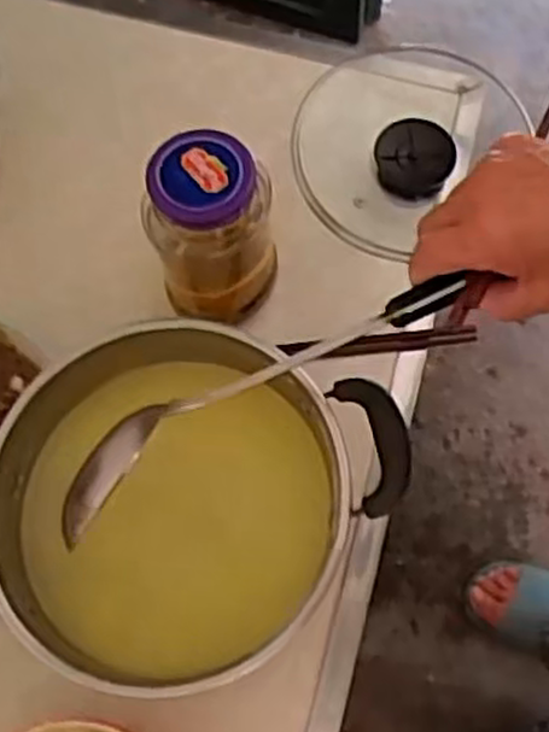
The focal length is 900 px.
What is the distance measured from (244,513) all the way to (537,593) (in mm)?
598

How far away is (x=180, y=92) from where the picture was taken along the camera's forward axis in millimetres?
881

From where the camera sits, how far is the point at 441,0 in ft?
4.89

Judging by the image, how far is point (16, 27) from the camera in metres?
0.87

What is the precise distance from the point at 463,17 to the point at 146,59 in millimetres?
813

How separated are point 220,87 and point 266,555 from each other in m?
0.46

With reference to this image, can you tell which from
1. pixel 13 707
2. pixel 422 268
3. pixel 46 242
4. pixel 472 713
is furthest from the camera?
pixel 472 713

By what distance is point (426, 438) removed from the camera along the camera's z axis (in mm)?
1247

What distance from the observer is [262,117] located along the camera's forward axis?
33.53 inches

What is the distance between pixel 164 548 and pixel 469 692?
25.69 inches

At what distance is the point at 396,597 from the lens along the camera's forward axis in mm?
1171

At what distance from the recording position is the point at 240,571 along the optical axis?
647 millimetres

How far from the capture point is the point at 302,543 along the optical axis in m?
0.67

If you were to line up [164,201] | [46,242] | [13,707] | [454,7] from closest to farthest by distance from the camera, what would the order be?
[164,201]
[13,707]
[46,242]
[454,7]

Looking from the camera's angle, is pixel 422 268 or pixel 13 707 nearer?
pixel 422 268

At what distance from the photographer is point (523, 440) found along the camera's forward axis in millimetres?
1234

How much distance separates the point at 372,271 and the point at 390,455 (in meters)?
0.26

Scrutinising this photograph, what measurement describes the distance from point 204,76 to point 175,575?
496 millimetres

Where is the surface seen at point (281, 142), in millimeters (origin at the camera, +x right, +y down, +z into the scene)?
(7, -212, 839)

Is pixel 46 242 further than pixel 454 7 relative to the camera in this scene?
No

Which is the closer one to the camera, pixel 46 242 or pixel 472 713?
pixel 46 242

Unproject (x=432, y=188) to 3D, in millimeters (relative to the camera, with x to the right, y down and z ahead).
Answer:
(135, -152, 750)

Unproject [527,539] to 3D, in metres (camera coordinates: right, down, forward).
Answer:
(0.334, 0.226, 1.200)
